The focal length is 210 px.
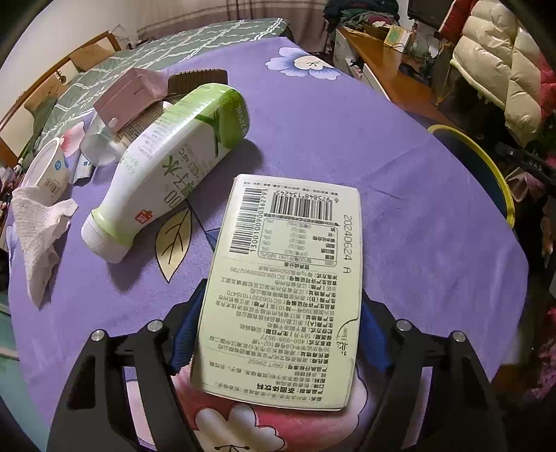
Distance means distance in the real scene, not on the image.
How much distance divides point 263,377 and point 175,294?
76mm

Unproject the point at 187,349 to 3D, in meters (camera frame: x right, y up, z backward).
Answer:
(-0.036, -0.049, -0.072)

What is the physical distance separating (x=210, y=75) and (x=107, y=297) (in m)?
0.201

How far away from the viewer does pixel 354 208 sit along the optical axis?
0.108 m

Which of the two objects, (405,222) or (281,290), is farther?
(405,222)

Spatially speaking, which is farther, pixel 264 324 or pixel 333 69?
pixel 333 69

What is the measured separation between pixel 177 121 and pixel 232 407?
17.5 cm

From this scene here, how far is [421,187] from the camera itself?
15.2 cm

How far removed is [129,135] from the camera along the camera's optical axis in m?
0.126

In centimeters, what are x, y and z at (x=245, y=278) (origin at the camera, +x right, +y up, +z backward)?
(-1.4, -2.2, -9.3)

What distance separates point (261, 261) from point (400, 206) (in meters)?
0.115

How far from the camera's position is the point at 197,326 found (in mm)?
84

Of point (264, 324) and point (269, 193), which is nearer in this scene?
point (264, 324)

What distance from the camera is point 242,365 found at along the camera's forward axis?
0.076m

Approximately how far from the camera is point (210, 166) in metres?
0.138

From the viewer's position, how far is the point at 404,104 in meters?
0.516

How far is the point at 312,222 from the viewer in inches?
4.12

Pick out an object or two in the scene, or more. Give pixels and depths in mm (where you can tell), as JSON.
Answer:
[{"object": "purple flowered tablecloth", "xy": [399, 208], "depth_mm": 142}, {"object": "white cup", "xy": [48, 173]}, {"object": "green-and-white bottle", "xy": [177, 173], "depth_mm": 119}, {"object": "brown wrapper", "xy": [197, 80], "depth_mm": 146}, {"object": "pink box", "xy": [128, 101], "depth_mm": 113}, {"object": "pale green drink carton", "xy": [288, 278], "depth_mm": 93}]
